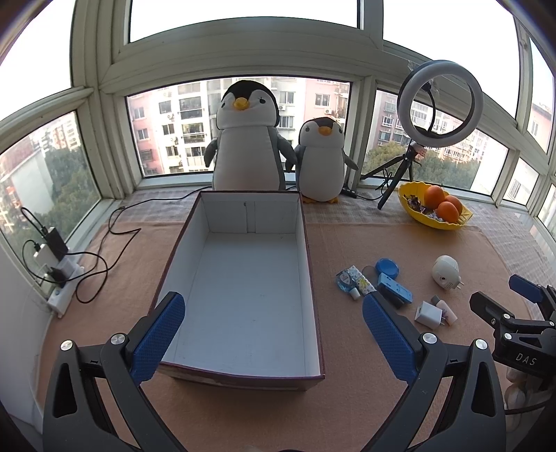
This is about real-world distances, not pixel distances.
* **direct distance pixel x=440, y=290–pixel x=347, y=381:** 28 cm
* **distance between pixel x=212, y=65 and pixel x=338, y=237:** 49 cm
* **pixel x=154, y=129 vs pixel x=347, y=381 farther:** pixel x=154, y=129
* **which nearer pixel x=439, y=243 vs pixel x=440, y=290:** pixel x=440, y=290
* **distance from pixel x=253, y=398 to pixel x=154, y=129:** 68 cm
* **pixel x=338, y=237 camera range:** 44 cm
